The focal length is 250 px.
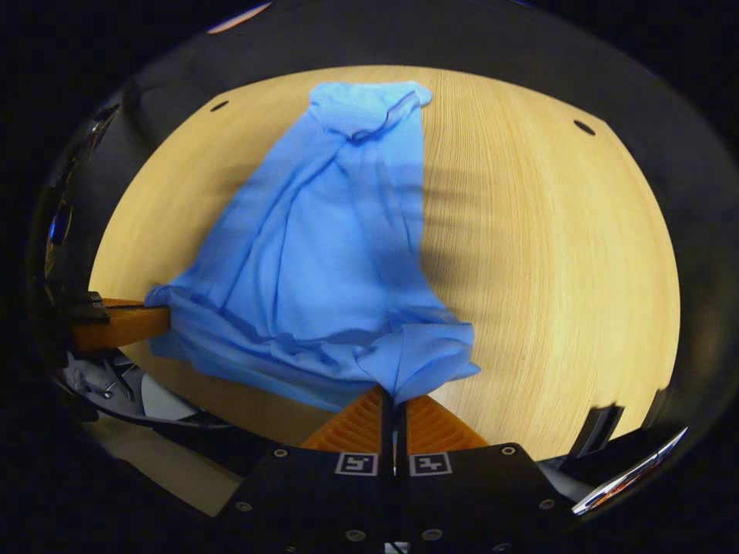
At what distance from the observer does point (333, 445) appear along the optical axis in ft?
0.257

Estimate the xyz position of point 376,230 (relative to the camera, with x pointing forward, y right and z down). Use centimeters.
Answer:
(21.0, 0.6, -4.6)

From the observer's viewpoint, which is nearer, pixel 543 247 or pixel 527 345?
pixel 527 345

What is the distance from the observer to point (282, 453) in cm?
6.2

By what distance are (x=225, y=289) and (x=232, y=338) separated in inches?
2.03

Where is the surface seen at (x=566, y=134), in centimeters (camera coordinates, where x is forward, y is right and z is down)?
(25.1, 33.5, -29.3)

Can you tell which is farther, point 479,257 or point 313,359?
point 479,257

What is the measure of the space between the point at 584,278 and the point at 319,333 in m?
0.265

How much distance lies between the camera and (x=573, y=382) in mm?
153

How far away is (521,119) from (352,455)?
48.5cm

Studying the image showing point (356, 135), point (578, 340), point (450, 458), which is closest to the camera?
point (450, 458)

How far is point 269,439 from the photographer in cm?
16.6

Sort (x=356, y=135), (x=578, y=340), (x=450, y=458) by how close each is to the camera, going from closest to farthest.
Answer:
(x=450, y=458) < (x=578, y=340) < (x=356, y=135)

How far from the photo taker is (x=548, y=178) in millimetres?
222

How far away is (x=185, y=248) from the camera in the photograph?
0.247 meters

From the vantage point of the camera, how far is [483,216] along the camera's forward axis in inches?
8.38

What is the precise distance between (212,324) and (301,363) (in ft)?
0.331

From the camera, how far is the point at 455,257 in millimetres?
204

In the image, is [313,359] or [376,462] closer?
[376,462]

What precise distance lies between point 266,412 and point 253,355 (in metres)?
0.065

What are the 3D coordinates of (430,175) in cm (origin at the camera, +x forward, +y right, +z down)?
(23.4, 6.2, -12.3)

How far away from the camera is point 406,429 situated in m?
0.090

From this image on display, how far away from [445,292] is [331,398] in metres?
0.135
